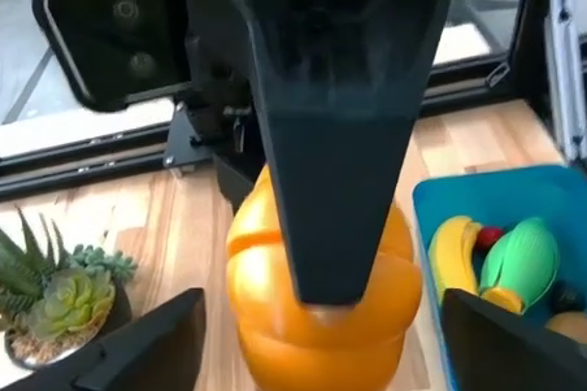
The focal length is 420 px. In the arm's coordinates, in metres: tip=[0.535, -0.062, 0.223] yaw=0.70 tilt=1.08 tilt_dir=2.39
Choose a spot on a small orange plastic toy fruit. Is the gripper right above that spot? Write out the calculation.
Small orange plastic toy fruit: pixel (322, 363)
Where the gripper would land: (333, 311)
Offset right in the image ≈ -0.002 m
Offset up in the image ≈ -0.019 m
Image right, in the arm's axes = (cos(yaw), sin(yaw)) = (cos(0.70), sin(0.70)) = (0.765, 0.644)
Image up, in the arm's axes = (-sin(yaw), cos(yaw)) = (-0.644, 0.765)
Move = offset right · image right + offset up · image up = -0.002 · (0.765, 0.644) + (-0.019) · (-0.644, 0.765) = (0.011, -0.016) m
Target = tip + move = (0.535, -0.062) + (0.011, -0.016) = (0.546, -0.078) m
Length of the move = √(0.011² + (-0.016)²) = 0.019 m
Lined up (within 0.02 m)? 0.019 < 0.02, so yes
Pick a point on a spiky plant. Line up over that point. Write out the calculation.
Spiky plant: pixel (88, 257)
Where the gripper would land: (333, 311)
Offset right in the image ≈ -0.229 m
Offset up in the image ≈ 0.169 m
Image right, in the arm's axes = (cos(yaw), sin(yaw)) = (cos(0.70), sin(0.70)) = (0.765, 0.644)
Image up, in the arm's axes = (-sin(yaw), cos(yaw)) = (-0.644, 0.765)
Move = offset right · image right + offset up · image up = -0.229 · (0.765, 0.644) + 0.169 · (-0.644, 0.765) = (-0.284, -0.018) m
Target = tip + move = (0.535, -0.062) + (-0.284, -0.018) = (0.251, -0.080) m
Length of the move = √((-0.284)² + (-0.018)²) = 0.285 m
Lined up already (within 0.02 m)? 0.285 ≥ 0.02, so no
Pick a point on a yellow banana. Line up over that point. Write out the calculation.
Yellow banana: pixel (455, 235)
Where the gripper would land: (333, 311)
Offset right in the image ≈ 0.084 m
Offset up in the image ≈ 0.174 m
Image right, in the arm's axes = (cos(yaw), sin(yaw)) = (cos(0.70), sin(0.70)) = (0.765, 0.644)
Image up, in the arm's axes = (-sin(yaw), cos(yaw)) = (-0.644, 0.765)
Move = offset right · image right + offset up · image up = 0.084 · (0.765, 0.644) + 0.174 · (-0.644, 0.765) = (-0.048, 0.187) m
Target = tip + move = (0.535, -0.062) + (-0.048, 0.187) = (0.487, 0.125) m
Length of the move = √((-0.048)² + 0.187²) = 0.193 m
Lined up already (within 0.02 m)? 0.193 ≥ 0.02, so no
